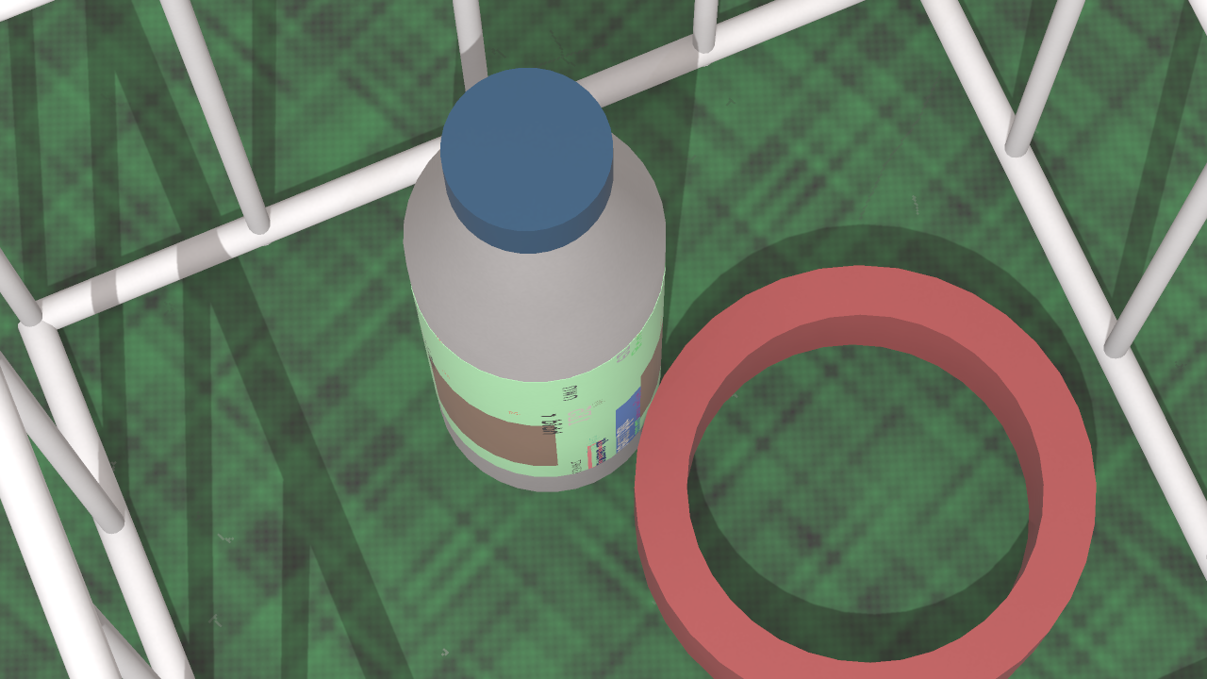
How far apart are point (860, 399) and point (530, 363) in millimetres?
130

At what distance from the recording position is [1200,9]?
51.7 cm

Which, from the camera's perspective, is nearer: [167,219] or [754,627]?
[754,627]

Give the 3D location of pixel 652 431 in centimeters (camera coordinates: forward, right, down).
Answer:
(64.8, 1.0, 2.0)

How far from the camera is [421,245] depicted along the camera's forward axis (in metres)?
0.56

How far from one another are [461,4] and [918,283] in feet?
0.41

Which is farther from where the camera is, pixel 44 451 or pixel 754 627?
pixel 754 627

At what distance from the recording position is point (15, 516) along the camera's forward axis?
1.616ft

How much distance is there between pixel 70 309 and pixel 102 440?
30mm

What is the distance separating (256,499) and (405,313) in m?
0.05

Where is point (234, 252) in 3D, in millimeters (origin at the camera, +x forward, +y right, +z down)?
(678, -83, -20)

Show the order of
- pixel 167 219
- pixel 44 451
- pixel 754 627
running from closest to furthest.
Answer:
1. pixel 44 451
2. pixel 754 627
3. pixel 167 219

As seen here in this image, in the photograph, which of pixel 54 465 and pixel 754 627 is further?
pixel 754 627

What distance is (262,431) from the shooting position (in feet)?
2.21

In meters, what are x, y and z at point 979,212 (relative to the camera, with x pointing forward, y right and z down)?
(0.687, 0.085, -0.029)

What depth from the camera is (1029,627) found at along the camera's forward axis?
0.64m

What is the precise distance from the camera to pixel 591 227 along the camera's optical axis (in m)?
0.54

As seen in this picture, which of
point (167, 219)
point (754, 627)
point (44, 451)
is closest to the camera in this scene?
point (44, 451)

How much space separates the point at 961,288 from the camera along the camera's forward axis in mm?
682

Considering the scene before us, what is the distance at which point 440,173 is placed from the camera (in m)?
0.55

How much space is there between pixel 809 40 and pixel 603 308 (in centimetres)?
16.1

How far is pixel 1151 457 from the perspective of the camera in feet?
2.18

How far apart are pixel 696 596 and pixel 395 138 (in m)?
0.13
